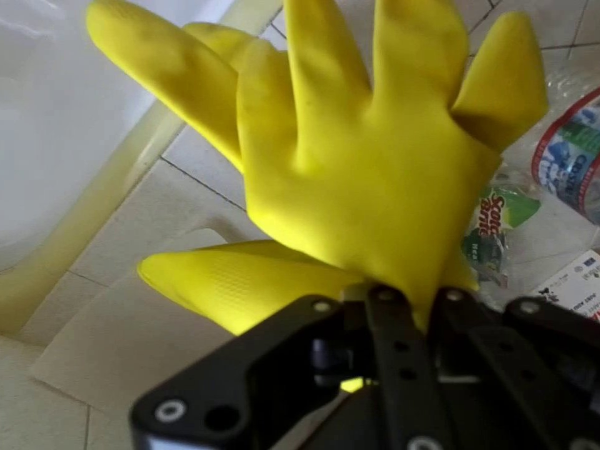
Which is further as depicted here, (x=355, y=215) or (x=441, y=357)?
(x=355, y=215)

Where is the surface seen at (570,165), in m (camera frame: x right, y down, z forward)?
(0.142, -0.031, 0.238)

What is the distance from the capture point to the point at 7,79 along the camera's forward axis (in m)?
0.28

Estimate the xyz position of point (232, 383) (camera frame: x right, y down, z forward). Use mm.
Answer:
(-13, 32, 92)

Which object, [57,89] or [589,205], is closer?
[589,205]

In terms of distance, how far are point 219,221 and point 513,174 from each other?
245mm

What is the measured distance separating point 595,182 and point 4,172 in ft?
1.16

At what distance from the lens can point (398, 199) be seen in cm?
14.5

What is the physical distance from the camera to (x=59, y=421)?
33.4 centimetres

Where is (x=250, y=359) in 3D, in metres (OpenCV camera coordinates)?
(-0.011, 0.029, 0.099)

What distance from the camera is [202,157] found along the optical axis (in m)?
0.31

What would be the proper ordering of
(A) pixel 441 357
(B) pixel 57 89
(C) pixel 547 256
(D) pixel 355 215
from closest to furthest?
(A) pixel 441 357, (D) pixel 355 215, (B) pixel 57 89, (C) pixel 547 256

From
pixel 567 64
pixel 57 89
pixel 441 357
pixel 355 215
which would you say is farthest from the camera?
pixel 567 64

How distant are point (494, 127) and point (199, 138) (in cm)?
20.1

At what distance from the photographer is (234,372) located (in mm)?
95

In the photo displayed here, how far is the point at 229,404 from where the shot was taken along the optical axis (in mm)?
88

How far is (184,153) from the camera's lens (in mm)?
306

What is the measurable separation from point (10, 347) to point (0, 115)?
0.17m

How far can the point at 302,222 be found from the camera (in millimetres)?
151

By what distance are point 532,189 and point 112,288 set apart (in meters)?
0.35

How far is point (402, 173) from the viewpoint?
0.483 ft

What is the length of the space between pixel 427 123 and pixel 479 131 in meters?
0.02

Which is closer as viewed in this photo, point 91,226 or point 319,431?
point 319,431
